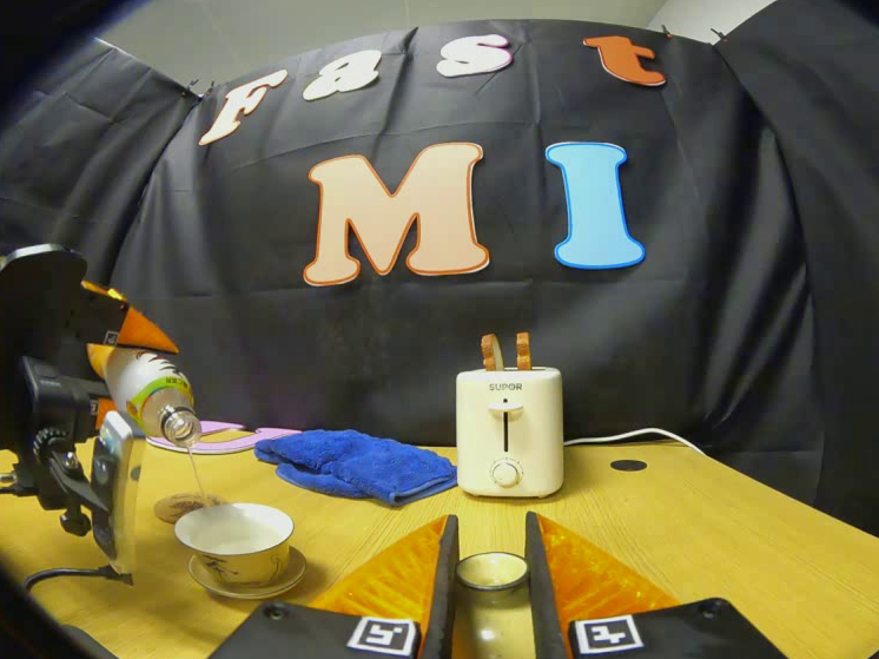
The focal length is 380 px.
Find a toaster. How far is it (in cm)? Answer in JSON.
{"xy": [508, 397], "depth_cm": 42.5}
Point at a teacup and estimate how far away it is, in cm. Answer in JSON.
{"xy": [236, 533], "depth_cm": 20.6}
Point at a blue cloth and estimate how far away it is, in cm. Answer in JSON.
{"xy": [345, 462], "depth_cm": 47.6}
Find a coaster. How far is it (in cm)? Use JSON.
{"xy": [262, 592], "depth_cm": 16.9}
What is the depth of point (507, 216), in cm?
67.7
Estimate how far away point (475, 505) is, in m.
0.426
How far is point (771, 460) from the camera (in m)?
0.561
